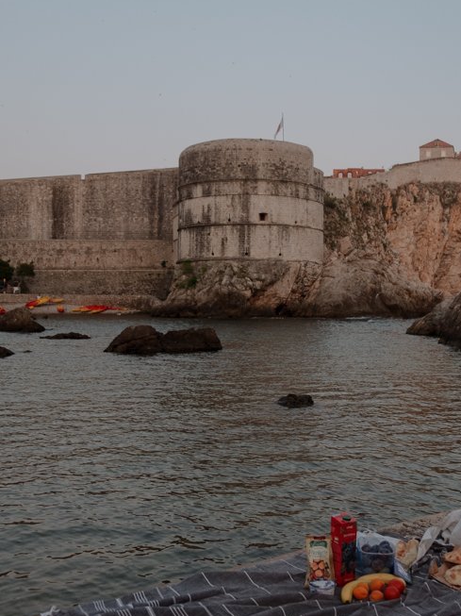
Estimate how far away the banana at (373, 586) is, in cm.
407.0
